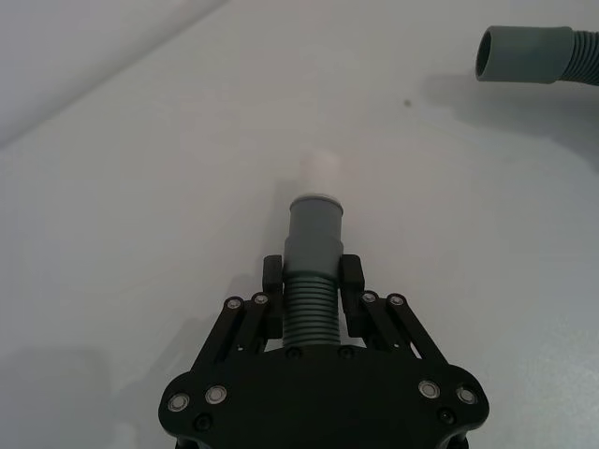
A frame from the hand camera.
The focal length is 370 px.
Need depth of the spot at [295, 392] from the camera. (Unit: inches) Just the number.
3.9
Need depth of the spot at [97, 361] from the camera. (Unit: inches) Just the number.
6.4
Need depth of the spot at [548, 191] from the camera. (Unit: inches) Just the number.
8.4
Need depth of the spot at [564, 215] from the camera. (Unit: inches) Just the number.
8.1
